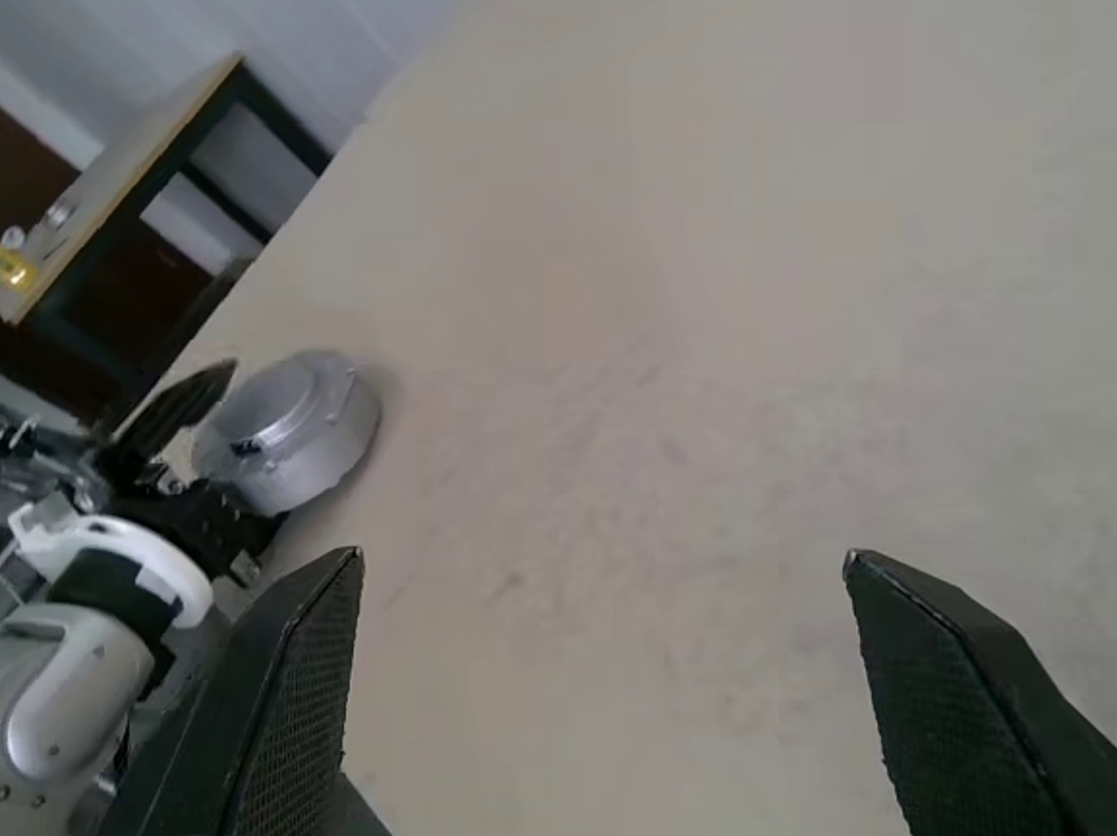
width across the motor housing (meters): 0.084
